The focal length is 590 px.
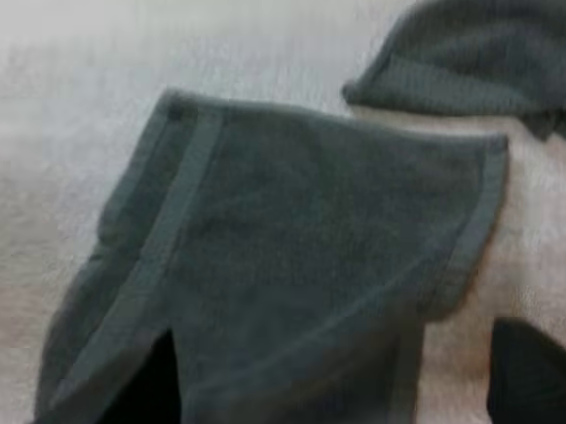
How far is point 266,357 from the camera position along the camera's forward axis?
329mm

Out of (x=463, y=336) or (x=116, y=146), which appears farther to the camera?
(x=116, y=146)

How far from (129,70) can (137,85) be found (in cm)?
1.9

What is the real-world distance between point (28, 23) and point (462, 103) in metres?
0.379

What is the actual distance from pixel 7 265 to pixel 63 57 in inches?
6.95

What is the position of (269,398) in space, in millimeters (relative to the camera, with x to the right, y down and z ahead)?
(-7, 100, 320)

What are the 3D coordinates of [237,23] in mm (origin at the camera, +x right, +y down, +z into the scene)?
(-34, -142, 452)

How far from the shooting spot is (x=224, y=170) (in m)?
0.393

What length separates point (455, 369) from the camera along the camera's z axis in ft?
1.006

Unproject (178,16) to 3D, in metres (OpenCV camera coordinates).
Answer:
(-0.082, -0.155, 0.476)

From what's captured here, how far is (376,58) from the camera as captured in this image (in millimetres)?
381

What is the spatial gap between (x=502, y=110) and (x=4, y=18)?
43.4 centimetres

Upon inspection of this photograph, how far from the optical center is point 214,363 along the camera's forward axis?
339 millimetres

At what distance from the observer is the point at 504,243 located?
32.4 cm

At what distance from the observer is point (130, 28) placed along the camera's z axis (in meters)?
0.486

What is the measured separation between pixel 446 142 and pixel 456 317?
0.105 meters

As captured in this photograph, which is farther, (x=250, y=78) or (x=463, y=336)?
(x=250, y=78)

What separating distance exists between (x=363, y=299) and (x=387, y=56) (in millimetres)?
155

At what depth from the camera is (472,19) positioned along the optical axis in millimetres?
353

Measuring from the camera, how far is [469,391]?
30.1 cm
